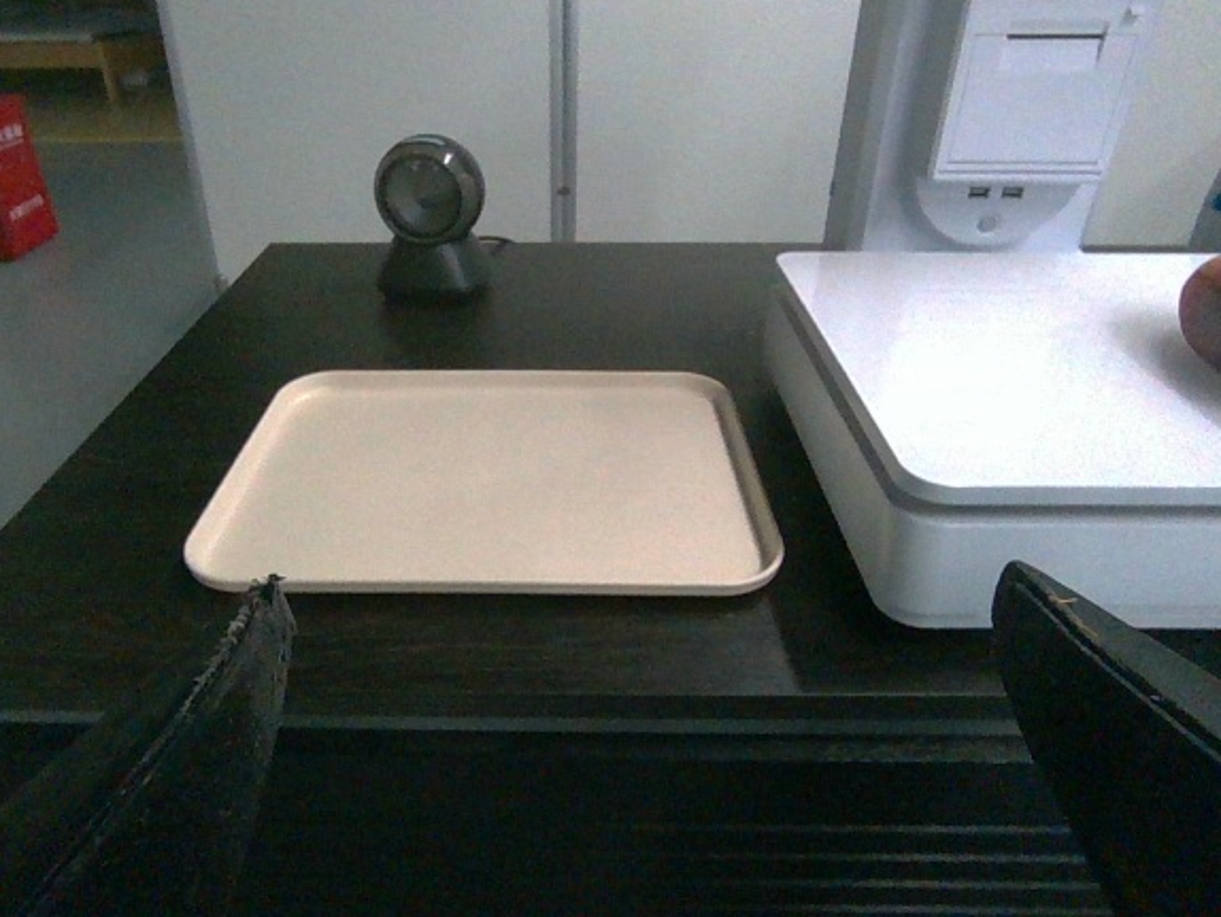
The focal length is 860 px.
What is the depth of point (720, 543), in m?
0.446
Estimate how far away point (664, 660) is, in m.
0.384
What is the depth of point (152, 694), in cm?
7.9
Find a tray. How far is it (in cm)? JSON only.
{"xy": [505, 481], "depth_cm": 49.9}
